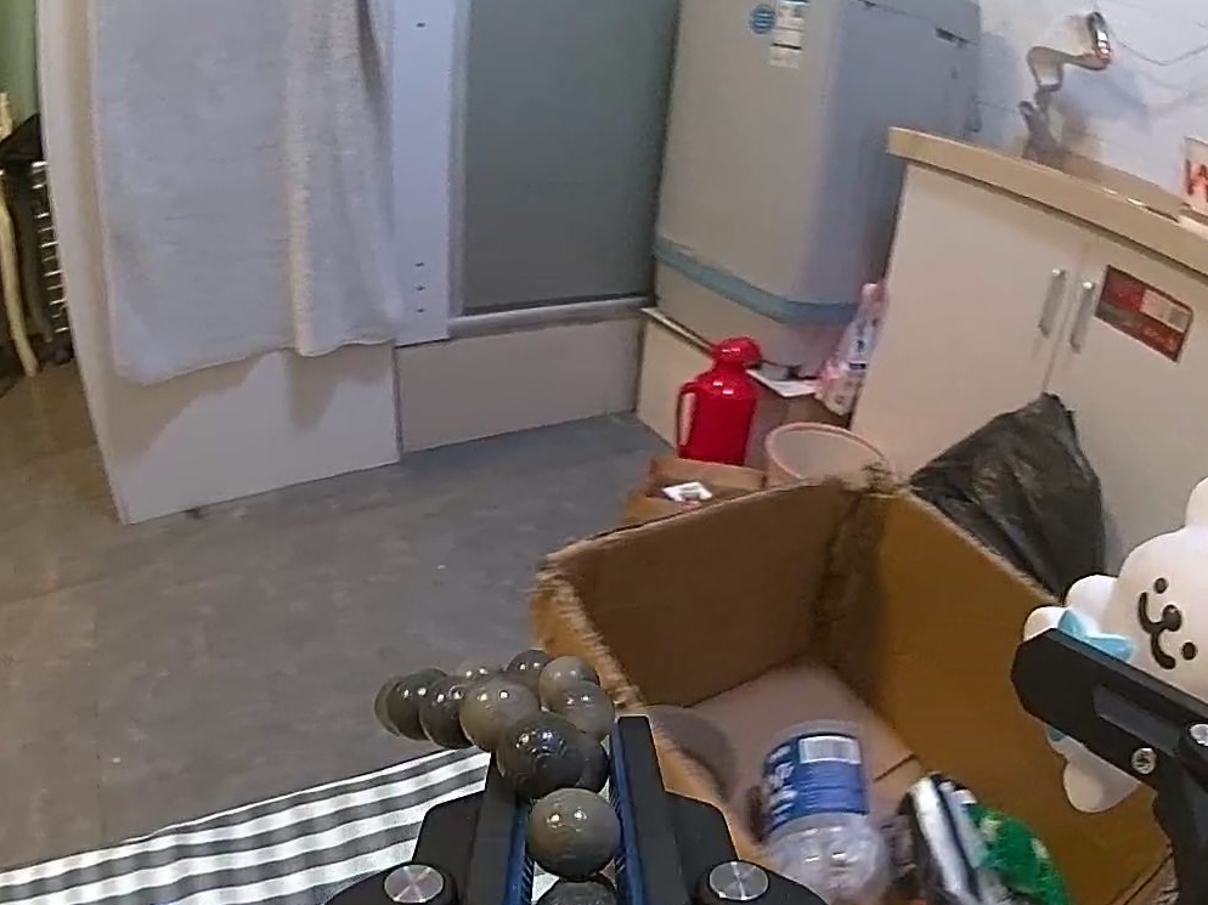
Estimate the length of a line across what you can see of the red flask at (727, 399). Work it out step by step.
True size: about 14.2 cm
Endpoints: (678, 392), (757, 404)
Apparent size = sqrt((757 - 678)^2 + (404 - 392)^2) = 80 px
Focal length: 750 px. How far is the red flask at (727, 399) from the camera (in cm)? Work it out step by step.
Depth = focal length * true size / apparent size = 750 * 14.2 / 80 = 133.1 cm
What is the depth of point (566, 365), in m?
1.641
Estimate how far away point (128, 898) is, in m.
0.262
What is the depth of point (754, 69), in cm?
109.3
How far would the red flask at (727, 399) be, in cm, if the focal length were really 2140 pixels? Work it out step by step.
Depth = focal length * true size / apparent size = 2140 * 14.2 / 80 = 379.9 cm
